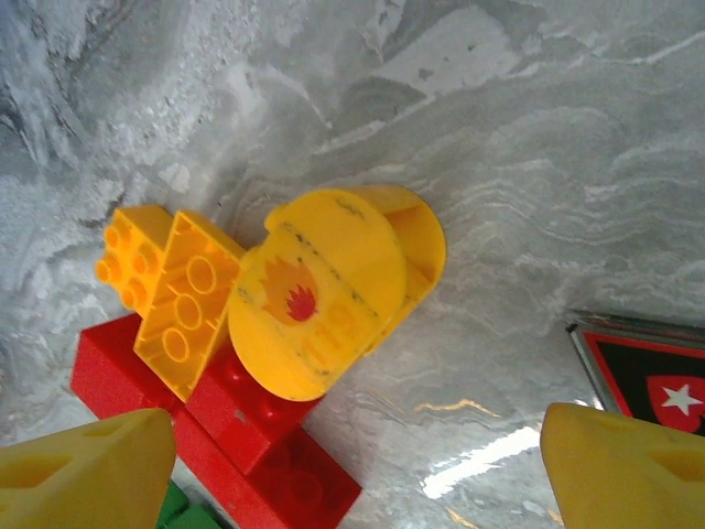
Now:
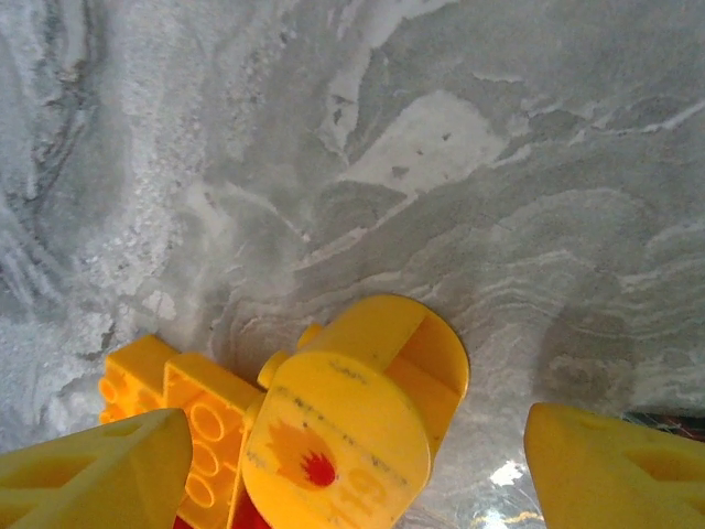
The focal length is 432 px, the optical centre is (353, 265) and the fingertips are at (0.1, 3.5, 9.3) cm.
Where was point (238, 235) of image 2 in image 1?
[267, 116]
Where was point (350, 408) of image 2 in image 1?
[344, 243]
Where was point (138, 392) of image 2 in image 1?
[140, 246]
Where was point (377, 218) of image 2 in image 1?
[396, 114]
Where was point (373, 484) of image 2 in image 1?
[347, 317]
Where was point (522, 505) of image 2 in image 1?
[463, 393]
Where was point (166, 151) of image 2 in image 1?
[220, 29]
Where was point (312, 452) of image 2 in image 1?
[299, 287]
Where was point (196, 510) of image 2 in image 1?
[168, 364]
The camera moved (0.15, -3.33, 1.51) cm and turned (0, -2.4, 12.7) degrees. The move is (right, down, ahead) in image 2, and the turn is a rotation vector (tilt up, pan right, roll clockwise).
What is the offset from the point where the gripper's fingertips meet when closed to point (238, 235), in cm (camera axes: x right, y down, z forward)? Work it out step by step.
Same point in image 1: (267, 116)
Lens distortion: small
Corrected for the turn = (267, 116) rotated by (0, 2.4, -12.7) degrees = (255, 138)
Shift in y = 138 - 235 = -97 px
Pixels from centre = 138 - 265 = -127 px
Depth = (focal length · move down - pixels from centre · move ahead) / shift = (432 · (-3.33) - (-127) · 1.51) / (-97) = (-1438.56 - (-191.77)) / (-97) = -1246.79 / (-97) = 12.9 cm
Right of the camera = (x - centre x) · depth / focal length = (238 - 353) · 12.9 / 432 = -3.4 cm
Down from the camera = (y - centre y) · depth / focal length = (235 - 265) · 12.9 / 432 = -0.9 cm
Offset = (right, down, depth) - fingertips = (-3.4, -0.9, 12.9) - (0.1, 3.5, 9.3) = (-3.5, -4.4, 3.6) cm
Between the fingers? no
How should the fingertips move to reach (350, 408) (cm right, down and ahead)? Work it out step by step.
Same point in image 1: (344, 243)
Lens distortion: small
Corrected for the turn = (344, 243) rotated by (0, 2.4, -12.7) degrees = (357, 244)
Shift in y = 244 - 408 = -164 px
Pixels from centre = 244 - 265 = -21 px
Depth = (focal length · move down - pixels from centre · move ahead) / shift = (432 · (-3.33) - (-21) · 1.51) / (-164) = (-1438.56 - (-31.71)) / (-164) = -1406.85 / (-164) = 8.6 cm
Right of the camera = (x - centre x) · depth / focal length = (350 - 353) · 8.6 / 432 = -0.1 cm
Down from the camera = (y - centre y) · depth / focal length = (408 - 265) · 8.6 / 432 = 2.8 cm
Offset = (right, down, depth) - fingertips = (-0.1, 2.8, 8.6) - (0.1, 3.5, 9.3) = (-0.2, -0.7, -0.7) cm
Between the fingers? yes
